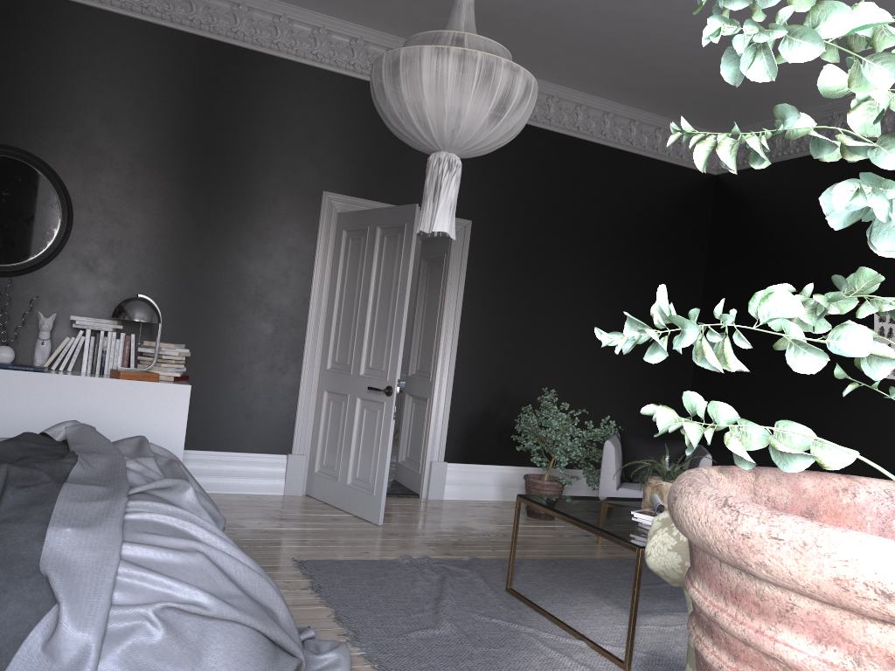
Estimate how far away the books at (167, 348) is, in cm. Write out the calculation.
Edge pixels: (139, 347), (189, 351)
True size ≈ 37.8 cm
Apparent size = √((189 - 139)² + (351 - 347)²) = 50 px
Focal length ≈ 770 px
Distance from the camera = focal length · true size / apparent size = 770 · 37.8 / 50 = 582.1 cm
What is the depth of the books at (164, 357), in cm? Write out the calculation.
Edge pixels: (137, 357), (185, 359)
True size ≈ 34.8 cm
Apparent size = √((185 - 137)² + (359 - 357)²) = 48 px
Distance from the camera = focal length · true size / apparent size = 770 · 34.8 / 48 = 558.2 cm
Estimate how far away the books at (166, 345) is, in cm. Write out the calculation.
Edge pixels: (142, 343), (185, 347)
True size ≈ 31.6 cm
Apparent size = √((185 - 142)² + (347 - 343)²) = 43 px
Distance from the camera = focal length · true size / apparent size = 770 · 31.6 / 43 = 565.9 cm
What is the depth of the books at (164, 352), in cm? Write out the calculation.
Edge pixels: (138, 351), (190, 354)
True size ≈ 38.5 cm
Apparent size = √((190 - 138)² + (354 - 351)²) = 52 px
Distance from the camera = focal length · true size / apparent size = 770 · 38.5 / 52 = 570.1 cm
